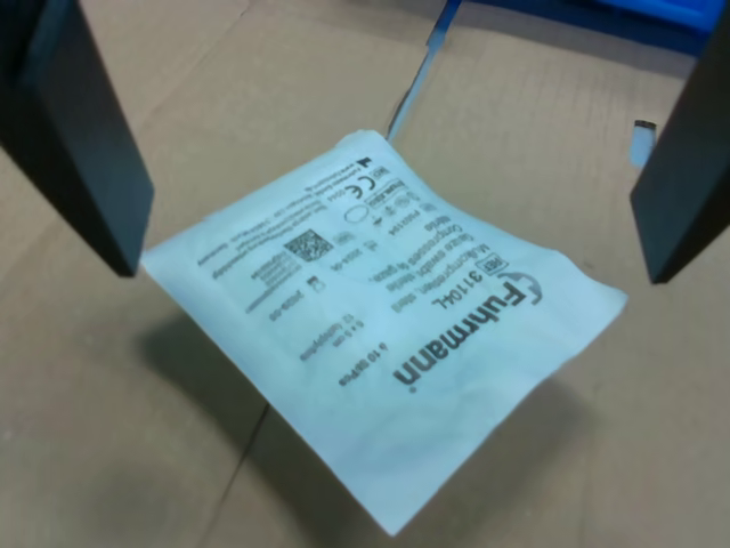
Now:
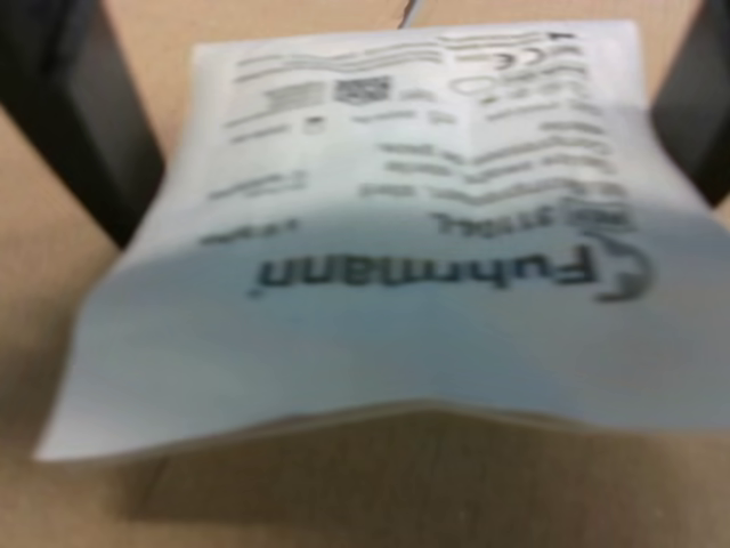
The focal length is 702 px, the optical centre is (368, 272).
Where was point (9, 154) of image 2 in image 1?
hidden
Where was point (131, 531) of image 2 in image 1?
[237, 511]
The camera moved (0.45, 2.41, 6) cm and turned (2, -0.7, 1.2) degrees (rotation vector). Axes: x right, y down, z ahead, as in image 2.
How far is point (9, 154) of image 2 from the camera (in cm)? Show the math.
Same point in image 1: hidden, so can't triangulate
Depth by eye: about 13.1 cm
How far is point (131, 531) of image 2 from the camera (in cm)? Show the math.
Same point in image 1: (237, 511)
Lens distortion: small
With the camera's turn undone = (237, 511) rotated by (-2, 0.7, -1.2) degrees = (250, 541)
Disparity in x = 250 - 131 = 119 px
Pixels from centre = 250 - 368 = -118 px
Depth = (focal length * move right - pixels from centre * move ahead) / disparity = (702 * 0.45 - (-118) * 6) / 119 = (315.9 - (-708)) / 119 = 1023.9 / 119 = 8.6 cm
